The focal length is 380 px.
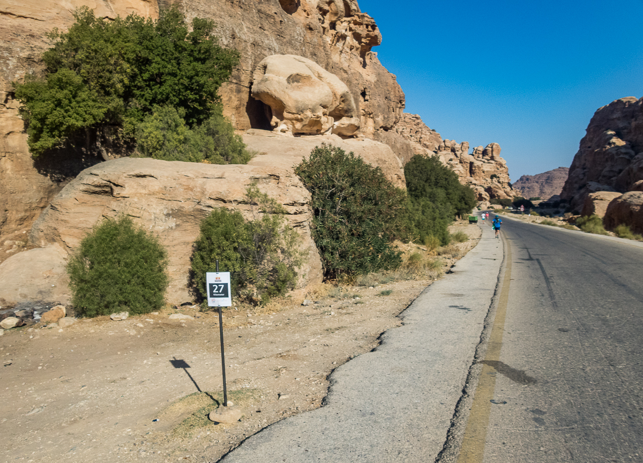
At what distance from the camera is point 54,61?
41.2ft

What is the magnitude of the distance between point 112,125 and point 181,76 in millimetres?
3299

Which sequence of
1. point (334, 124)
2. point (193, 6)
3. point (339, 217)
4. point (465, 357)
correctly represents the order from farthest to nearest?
point (334, 124) → point (193, 6) → point (339, 217) → point (465, 357)

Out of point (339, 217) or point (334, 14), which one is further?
point (334, 14)

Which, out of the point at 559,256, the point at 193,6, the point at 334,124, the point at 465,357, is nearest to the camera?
the point at 465,357

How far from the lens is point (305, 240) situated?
36.3 feet

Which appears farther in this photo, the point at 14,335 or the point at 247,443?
the point at 14,335

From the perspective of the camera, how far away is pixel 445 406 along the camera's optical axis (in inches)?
157

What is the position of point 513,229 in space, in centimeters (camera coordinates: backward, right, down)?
(-3491, 1781, -17)

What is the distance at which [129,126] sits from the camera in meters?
13.9

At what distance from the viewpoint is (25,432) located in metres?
4.12

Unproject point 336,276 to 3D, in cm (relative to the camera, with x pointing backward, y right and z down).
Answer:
(-1220, 49, 147)

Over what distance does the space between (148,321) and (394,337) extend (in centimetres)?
515

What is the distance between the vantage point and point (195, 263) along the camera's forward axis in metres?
9.22

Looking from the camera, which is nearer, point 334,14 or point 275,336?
point 275,336

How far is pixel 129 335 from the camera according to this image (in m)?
7.20

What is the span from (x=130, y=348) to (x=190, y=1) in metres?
17.7

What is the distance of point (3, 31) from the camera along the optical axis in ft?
40.6

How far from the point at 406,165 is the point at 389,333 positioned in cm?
3048

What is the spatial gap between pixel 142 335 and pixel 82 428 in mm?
3286

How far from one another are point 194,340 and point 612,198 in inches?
1676

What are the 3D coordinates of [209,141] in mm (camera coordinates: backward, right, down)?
(-14203, -4234, -3385)

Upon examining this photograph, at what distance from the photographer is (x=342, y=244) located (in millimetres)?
11938
